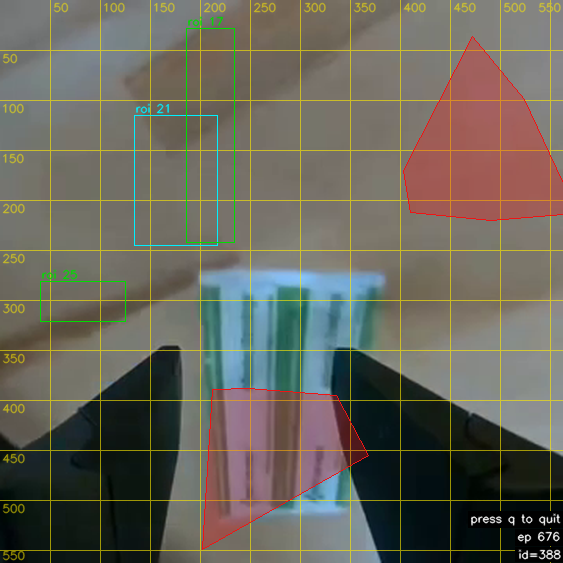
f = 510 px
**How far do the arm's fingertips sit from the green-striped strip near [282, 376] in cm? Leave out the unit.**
2.8

